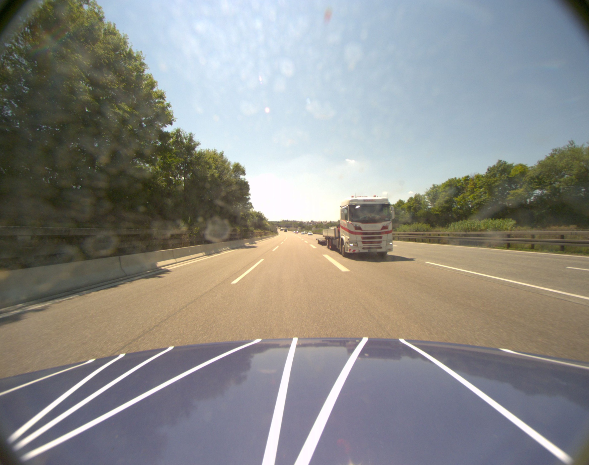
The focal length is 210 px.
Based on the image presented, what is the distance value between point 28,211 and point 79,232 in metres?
1.73

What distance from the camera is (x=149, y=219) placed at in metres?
13.9

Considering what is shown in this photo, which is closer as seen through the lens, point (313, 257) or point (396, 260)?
point (396, 260)

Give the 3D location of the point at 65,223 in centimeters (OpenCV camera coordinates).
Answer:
(-907, -42, 815)

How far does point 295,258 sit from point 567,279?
10.8m

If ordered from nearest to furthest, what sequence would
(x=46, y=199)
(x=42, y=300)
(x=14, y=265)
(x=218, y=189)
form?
(x=42, y=300)
(x=14, y=265)
(x=46, y=199)
(x=218, y=189)

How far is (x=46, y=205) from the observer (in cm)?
840

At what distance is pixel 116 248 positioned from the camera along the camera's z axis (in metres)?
9.28

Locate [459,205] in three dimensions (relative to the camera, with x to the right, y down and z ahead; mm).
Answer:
(37683, -6704, 47649)

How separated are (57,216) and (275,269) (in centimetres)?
906

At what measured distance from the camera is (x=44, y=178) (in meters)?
8.30

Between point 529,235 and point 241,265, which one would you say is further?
point 529,235

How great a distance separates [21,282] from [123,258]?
14.6 ft

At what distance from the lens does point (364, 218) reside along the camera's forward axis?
1449 centimetres

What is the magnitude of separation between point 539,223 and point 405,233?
85.2 feet

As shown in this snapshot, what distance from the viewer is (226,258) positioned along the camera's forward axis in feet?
46.7

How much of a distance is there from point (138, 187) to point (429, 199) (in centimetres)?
6932

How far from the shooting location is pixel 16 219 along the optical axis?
22.6 feet

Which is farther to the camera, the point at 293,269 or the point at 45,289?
the point at 293,269

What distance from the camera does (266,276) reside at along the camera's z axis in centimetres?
808

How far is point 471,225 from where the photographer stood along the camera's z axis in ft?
54.9

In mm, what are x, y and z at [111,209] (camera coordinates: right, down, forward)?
(-10007, -1404, 11264)

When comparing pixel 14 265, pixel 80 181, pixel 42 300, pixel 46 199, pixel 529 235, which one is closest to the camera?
pixel 42 300
